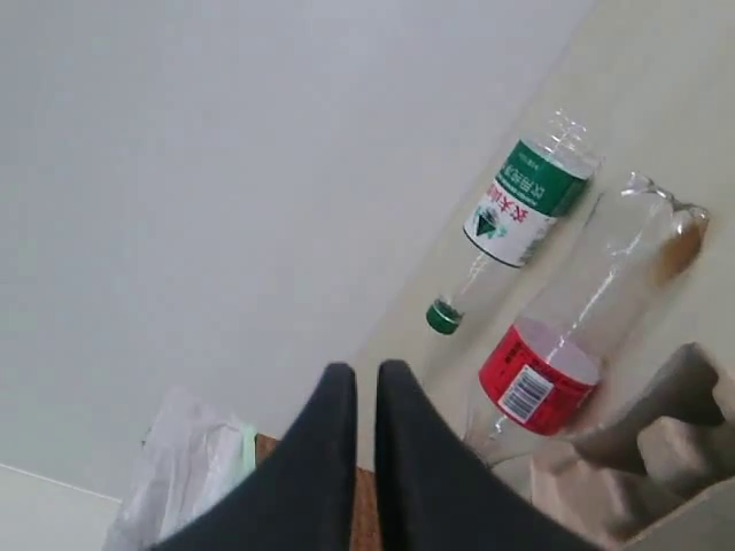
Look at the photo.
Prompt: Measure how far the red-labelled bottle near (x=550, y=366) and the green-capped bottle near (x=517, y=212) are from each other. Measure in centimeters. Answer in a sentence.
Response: distance from the red-labelled bottle near (x=550, y=366) to the green-capped bottle near (x=517, y=212) is roughly 15.9 centimetres

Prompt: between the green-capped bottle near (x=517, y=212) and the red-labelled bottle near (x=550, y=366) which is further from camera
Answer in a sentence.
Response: Of the green-capped bottle near (x=517, y=212) and the red-labelled bottle near (x=550, y=366), the more remote from the camera is the green-capped bottle.

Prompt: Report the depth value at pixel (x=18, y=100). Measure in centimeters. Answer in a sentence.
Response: Measured from the camera, pixel (x=18, y=100) is 64.3 centimetres away.

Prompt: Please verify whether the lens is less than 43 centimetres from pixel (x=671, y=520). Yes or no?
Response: yes

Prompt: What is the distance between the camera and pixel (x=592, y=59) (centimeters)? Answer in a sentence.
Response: From where the picture was taken, pixel (x=592, y=59) is about 55.0 centimetres away.

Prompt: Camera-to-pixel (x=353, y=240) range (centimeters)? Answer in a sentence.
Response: The photo places pixel (x=353, y=240) at a depth of 74.1 centimetres.

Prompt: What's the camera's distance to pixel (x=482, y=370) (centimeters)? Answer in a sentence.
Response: The estimated depth of pixel (x=482, y=370) from the camera is 39.2 centimetres.

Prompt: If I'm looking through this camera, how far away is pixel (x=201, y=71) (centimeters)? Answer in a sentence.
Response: From the lens, pixel (x=201, y=71) is about 62.3 centimetres away.

